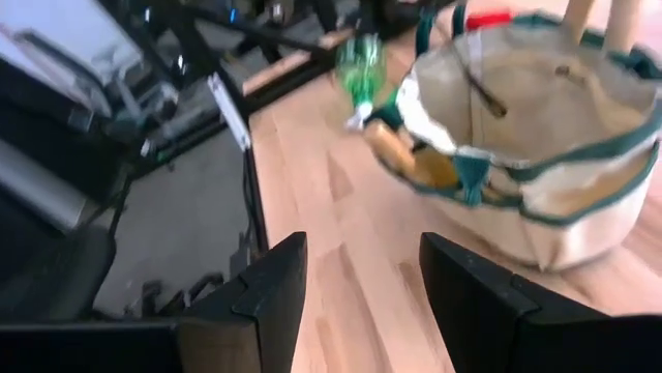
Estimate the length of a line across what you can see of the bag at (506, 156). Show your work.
Actual size ≈ 18.4 cm
Opposite edges: (475, 233), (559, 27)
Size in pixels = √((559 - 475)² + (233 - 27)²) = 222 px
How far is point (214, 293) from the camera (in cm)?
6.5
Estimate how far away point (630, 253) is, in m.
0.28
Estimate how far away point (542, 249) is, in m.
0.25
